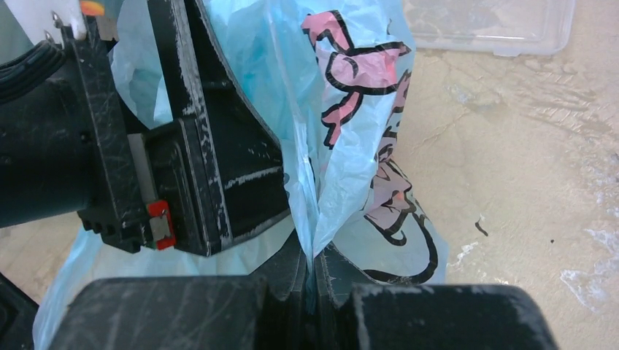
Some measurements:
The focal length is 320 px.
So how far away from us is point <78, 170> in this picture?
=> 11.8 centimetres
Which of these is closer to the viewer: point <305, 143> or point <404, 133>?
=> point <305, 143>
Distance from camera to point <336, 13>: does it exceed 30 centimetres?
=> no
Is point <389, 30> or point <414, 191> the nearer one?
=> point <389, 30>
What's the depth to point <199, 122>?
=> 11.0 centimetres
